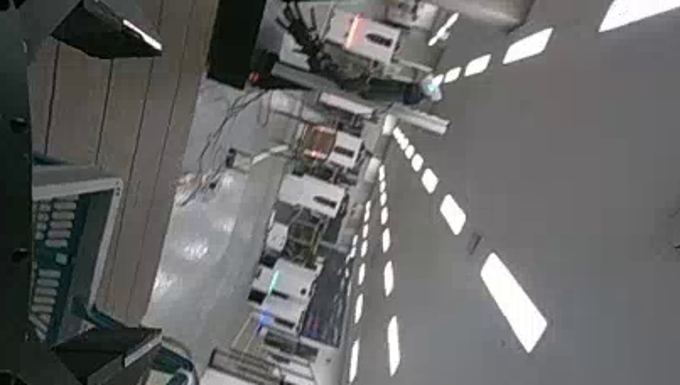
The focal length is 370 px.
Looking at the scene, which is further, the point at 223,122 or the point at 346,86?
the point at 223,122

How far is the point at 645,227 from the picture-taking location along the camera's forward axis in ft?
6.791

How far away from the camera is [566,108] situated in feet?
10.239

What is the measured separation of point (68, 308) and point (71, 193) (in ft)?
0.445

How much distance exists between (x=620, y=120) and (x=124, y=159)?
2.996 metres

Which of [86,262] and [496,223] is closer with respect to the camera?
[86,262]

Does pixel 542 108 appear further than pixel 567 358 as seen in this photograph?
Yes

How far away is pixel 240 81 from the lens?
6.938 ft

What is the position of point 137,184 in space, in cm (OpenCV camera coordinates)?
(-34.8, -1.3, 62.6)

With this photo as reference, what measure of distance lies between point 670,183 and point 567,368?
1242 mm

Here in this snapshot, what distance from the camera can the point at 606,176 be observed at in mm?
2457

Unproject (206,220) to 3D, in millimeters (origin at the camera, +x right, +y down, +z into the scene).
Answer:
(-1202, 252, 3293)

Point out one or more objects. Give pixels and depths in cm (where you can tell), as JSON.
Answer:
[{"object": "crate", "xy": [64, 228]}, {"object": "table", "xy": [107, 110], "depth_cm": 49.6}]

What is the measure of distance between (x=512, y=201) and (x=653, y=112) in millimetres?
1391

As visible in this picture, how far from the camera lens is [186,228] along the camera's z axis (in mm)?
2928

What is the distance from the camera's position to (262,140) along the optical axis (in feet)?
13.381

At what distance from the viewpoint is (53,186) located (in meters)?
0.243

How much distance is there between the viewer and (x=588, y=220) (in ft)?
8.173
